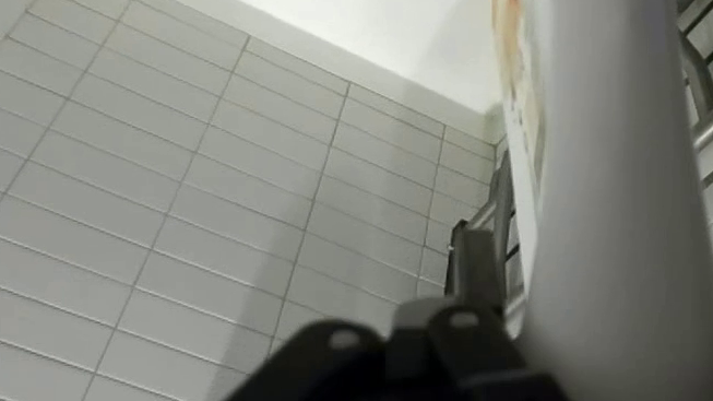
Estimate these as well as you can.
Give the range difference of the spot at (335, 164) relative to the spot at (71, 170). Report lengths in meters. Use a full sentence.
Relative to the spot at (71, 170), the spot at (335, 164) is further back by 0.25 m.
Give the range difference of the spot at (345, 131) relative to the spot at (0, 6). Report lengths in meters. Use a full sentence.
Relative to the spot at (0, 6), the spot at (345, 131) is further back by 0.30 m.
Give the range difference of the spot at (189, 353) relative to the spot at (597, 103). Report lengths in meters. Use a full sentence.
Relative to the spot at (597, 103), the spot at (189, 353) is further back by 1.13 m.
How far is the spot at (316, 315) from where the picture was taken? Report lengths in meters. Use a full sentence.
The spot at (316, 315) sits 1.40 m from the camera.
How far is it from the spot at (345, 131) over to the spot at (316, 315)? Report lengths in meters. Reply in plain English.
Straight-line distance, the spot at (345, 131) to the spot at (316, 315): 0.48 m.
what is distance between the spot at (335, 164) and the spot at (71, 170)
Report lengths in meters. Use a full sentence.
Measured point to point, the spot at (335, 164) and the spot at (71, 170) are 0.50 m apart.
